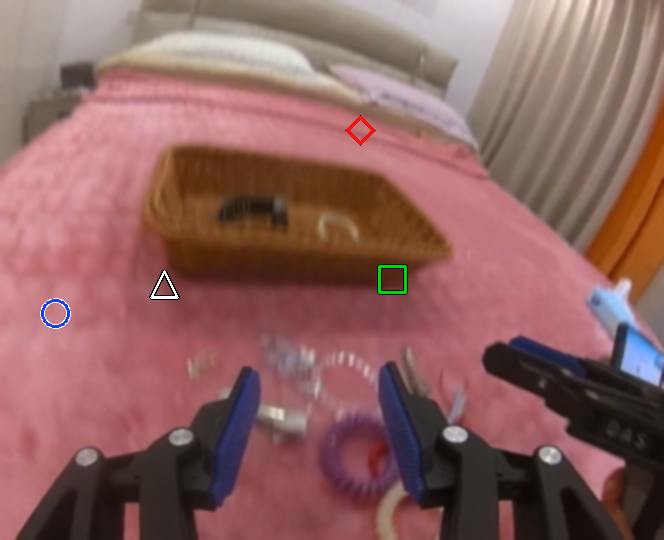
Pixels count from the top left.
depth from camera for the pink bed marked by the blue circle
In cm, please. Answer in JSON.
{"value_cm": 16.8}
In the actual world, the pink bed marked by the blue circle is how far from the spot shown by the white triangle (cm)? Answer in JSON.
{"value_cm": 9.1}
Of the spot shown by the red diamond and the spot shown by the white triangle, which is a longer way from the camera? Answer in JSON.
{"value": "spot shown by the red diamond"}
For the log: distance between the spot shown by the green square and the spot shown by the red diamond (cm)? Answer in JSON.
{"value_cm": 87.5}
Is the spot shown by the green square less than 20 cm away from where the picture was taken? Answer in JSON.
{"value": false}
